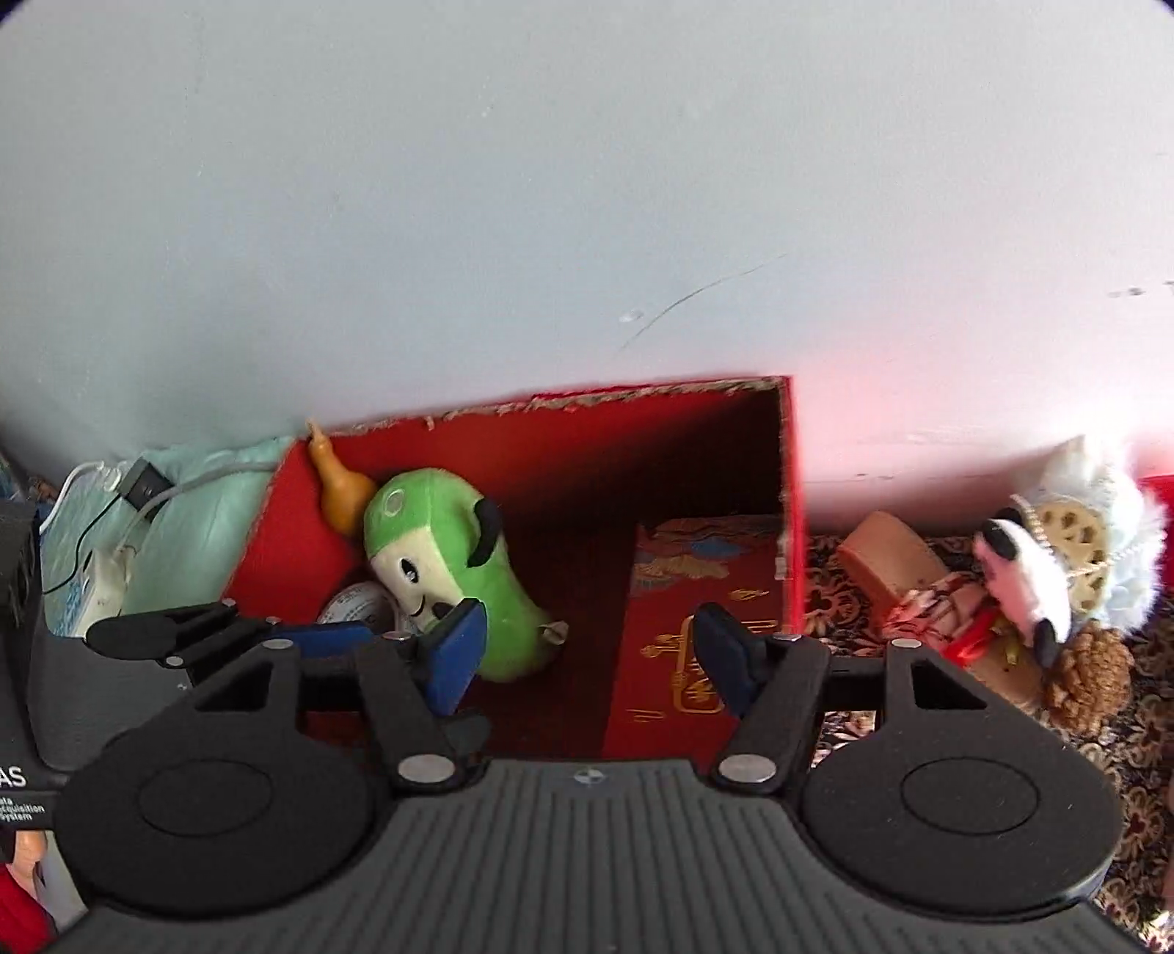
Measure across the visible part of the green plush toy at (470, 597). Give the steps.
Physical span: about 13.0 cm
Endpoints: (398, 475), (517, 678)
Apparent span = sqrt((517 - 398)^2 + (678 - 475)^2) = 235 px
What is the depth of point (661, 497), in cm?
28.7
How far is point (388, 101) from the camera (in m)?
0.145
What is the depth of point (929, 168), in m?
0.125
